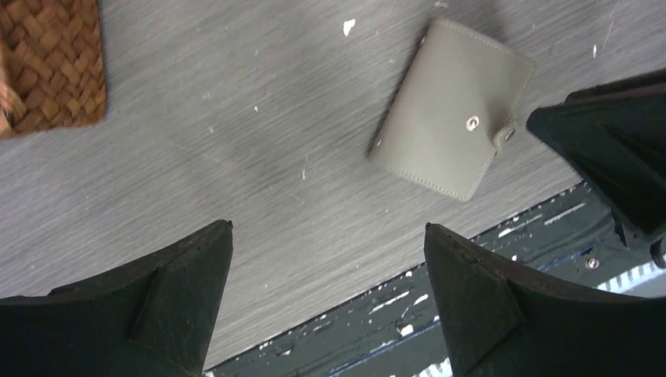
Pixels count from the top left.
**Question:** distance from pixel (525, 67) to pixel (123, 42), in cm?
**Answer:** 25.9 centimetres

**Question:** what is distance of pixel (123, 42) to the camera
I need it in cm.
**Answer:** 21.2 centimetres

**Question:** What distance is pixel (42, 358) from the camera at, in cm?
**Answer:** 5.6 centimetres

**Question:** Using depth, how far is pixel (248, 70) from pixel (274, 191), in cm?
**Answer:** 8.6 centimetres

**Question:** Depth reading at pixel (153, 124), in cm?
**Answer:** 22.9 centimetres

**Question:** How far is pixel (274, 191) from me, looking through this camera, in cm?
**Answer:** 25.3 centimetres

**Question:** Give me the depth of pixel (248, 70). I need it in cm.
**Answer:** 22.5 centimetres

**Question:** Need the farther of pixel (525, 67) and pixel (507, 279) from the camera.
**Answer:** pixel (525, 67)

